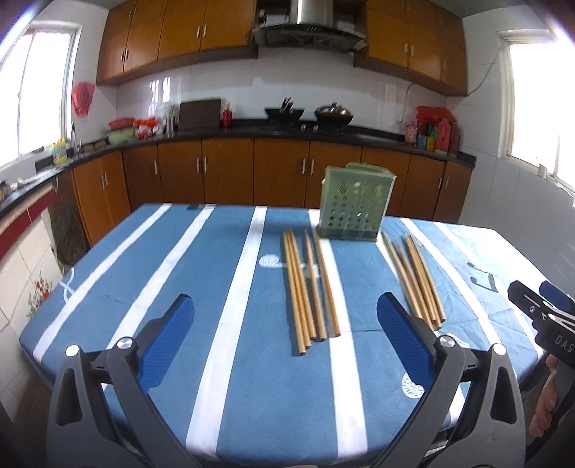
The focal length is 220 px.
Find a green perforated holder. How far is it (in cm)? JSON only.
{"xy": [354, 202], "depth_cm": 40.2}
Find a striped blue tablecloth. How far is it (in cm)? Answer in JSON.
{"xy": [251, 378], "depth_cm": 18.7}
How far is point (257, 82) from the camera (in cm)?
166.9
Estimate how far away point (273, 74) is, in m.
1.633
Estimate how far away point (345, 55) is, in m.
1.516
